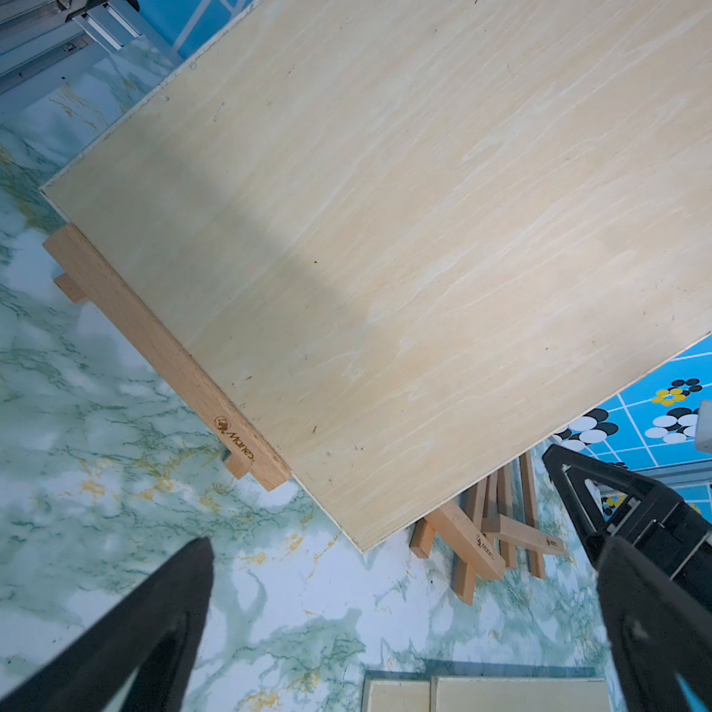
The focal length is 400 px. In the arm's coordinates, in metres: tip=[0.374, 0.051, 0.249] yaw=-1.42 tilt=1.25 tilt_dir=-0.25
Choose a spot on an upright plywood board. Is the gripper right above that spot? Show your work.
Upright plywood board: pixel (487, 247)
Going straight down, the gripper lands at: (74, 595)
Offset right in the image ≈ 0.082 m
Offset up in the image ≈ 0.160 m
Image right, in the arm's axes = (cos(yaw), sin(yaw)) = (cos(-1.42), sin(-1.42)) = (0.150, -0.989)
Image up, in the arm's axes = (-sin(yaw), cos(yaw)) = (0.989, 0.150)
Move = offset right × image right + offset up × image up = 0.082 × (0.150, -0.989) + 0.160 × (0.989, 0.150) = (0.171, -0.057) m
Goal = tip + move = (0.374, 0.051) + (0.171, -0.057) = (0.545, -0.006) m
Distance to move = √(0.171² + (-0.057)²) = 0.180 m
Lined up (within 0.02 m)? 0.180 ≥ 0.02, so no
